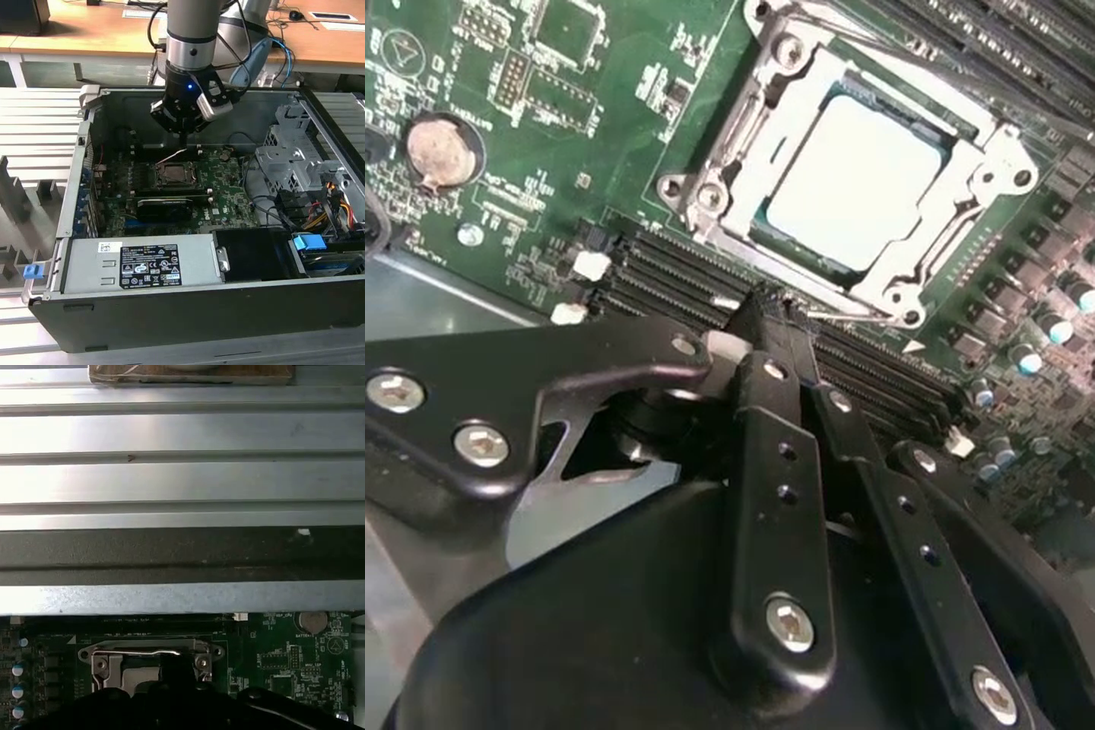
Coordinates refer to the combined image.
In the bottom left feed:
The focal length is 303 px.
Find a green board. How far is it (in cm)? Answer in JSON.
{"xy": [280, 662], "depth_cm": 21.3}
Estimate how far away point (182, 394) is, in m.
0.242
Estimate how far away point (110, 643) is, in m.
0.211
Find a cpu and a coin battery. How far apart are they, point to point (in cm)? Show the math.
Cpu: at (137, 675), depth ≈ 20.3 cm
Coin battery: at (311, 622), depth ≈ 20.8 cm
Offset across the image ≈ 12.6 cm
Depth offset = 20.8 - 20.3 = 0.5 cm
Distance = √(offset across the image² + depth offset²) = √(12.6² + 0.5²) = 12.6 cm
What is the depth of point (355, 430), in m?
0.241
